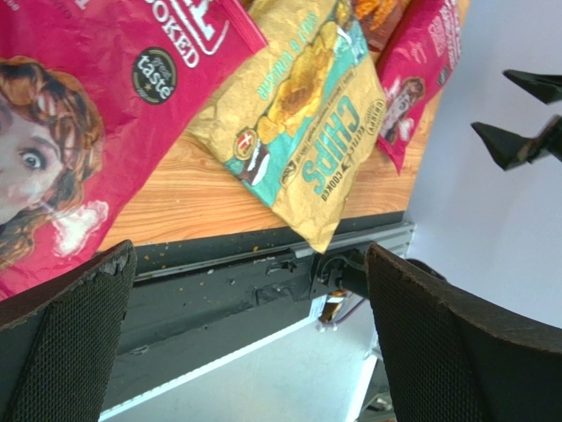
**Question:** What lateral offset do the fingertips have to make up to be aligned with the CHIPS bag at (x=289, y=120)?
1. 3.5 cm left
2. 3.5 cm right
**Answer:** 2. 3.5 cm right

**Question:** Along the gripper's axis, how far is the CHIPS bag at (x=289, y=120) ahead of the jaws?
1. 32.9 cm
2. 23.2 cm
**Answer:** 2. 23.2 cm

